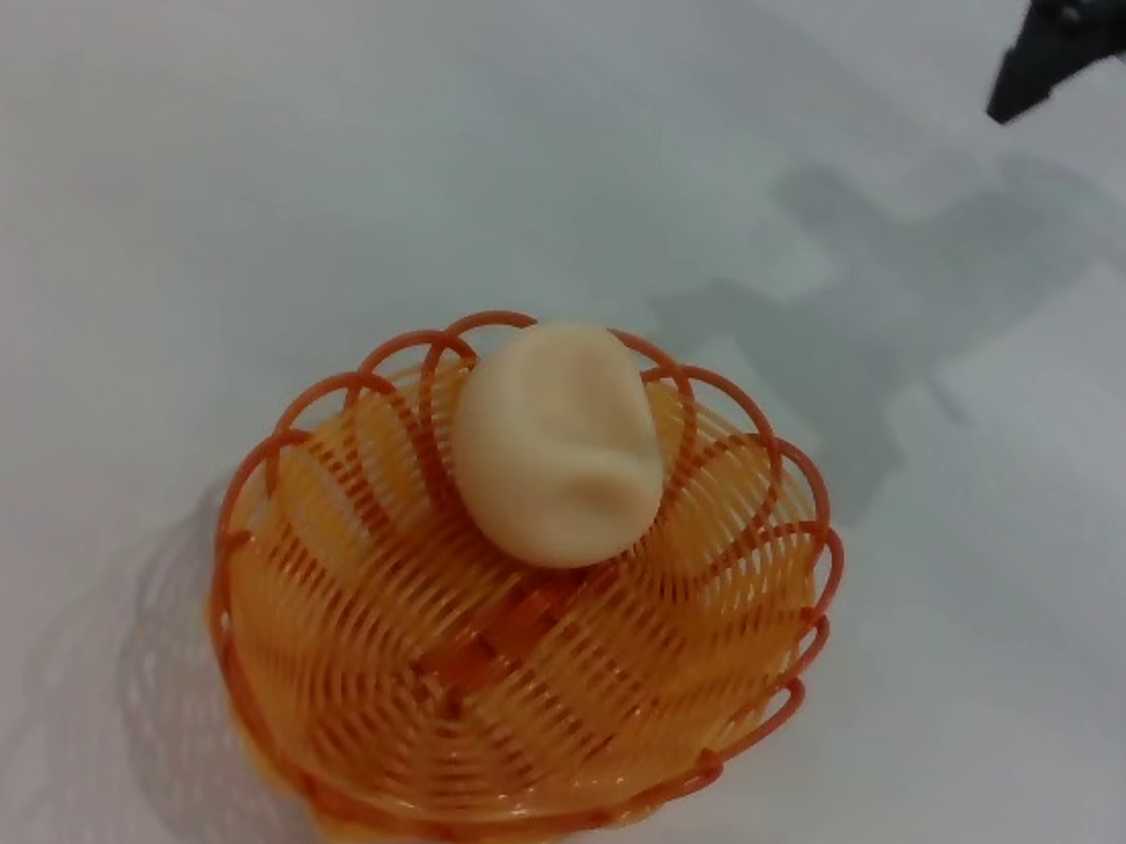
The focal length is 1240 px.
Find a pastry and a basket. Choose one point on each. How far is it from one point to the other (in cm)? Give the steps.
Pastry: at (556, 444), depth: about 30.0 cm
Basket: at (417, 681), depth: about 28.5 cm
Difference in the image plane: about 6.4 cm
Depth difference = 30.0 - 28.5 = 1.5 cm
Total distance = sqrt(difference in the image plane^2 + depth difference^2) = sqrt(6.4^2 + 1.5^2) = 6.6 cm
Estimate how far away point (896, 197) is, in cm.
53.8
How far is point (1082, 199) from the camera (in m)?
0.608
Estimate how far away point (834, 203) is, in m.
0.516
